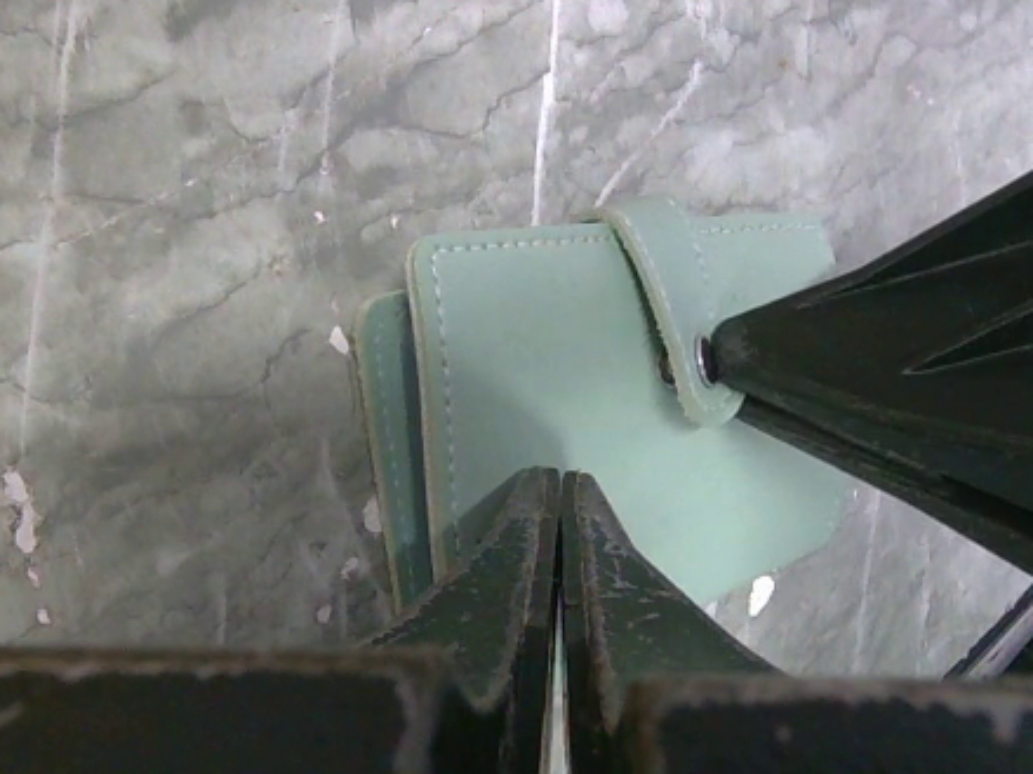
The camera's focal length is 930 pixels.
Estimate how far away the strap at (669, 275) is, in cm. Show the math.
True size ≈ 4.3 cm
Opposite edges: (635, 198), (732, 415)
Apparent size = sqrt((732 - 635)^2 + (415 - 198)^2) = 238 px
Depth = focal length * true size / apparent size = 930 * 4.3 / 238 = 16.8 cm
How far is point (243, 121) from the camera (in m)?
0.129
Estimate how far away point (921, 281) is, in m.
0.155
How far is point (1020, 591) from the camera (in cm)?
32.1
